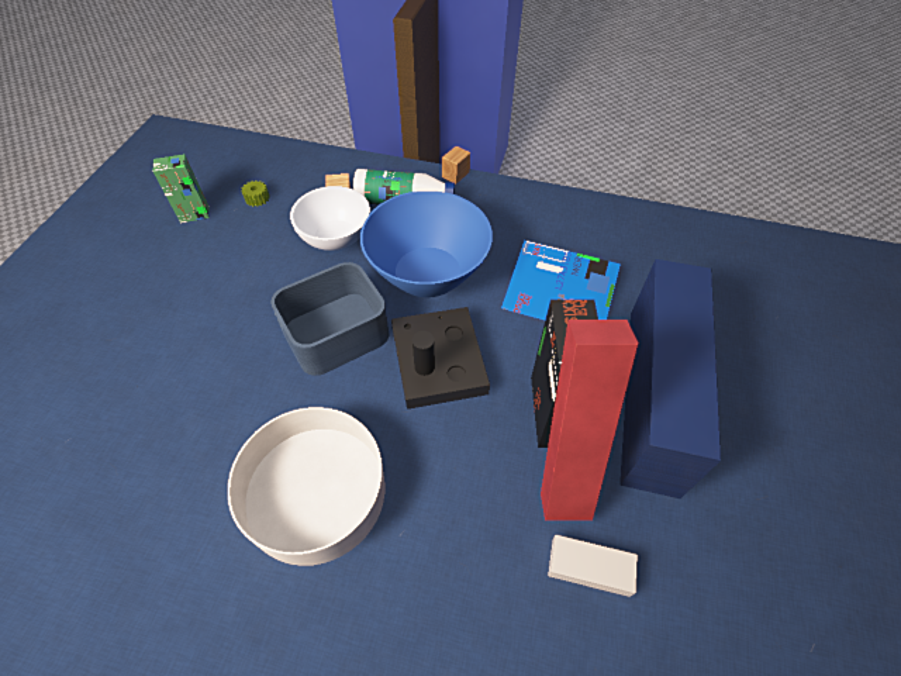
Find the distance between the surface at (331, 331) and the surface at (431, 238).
0.194 m.
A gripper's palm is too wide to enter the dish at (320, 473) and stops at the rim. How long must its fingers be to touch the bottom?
0.045 m.
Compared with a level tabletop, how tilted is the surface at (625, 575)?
0 degrees.
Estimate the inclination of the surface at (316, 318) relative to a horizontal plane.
1 degree.
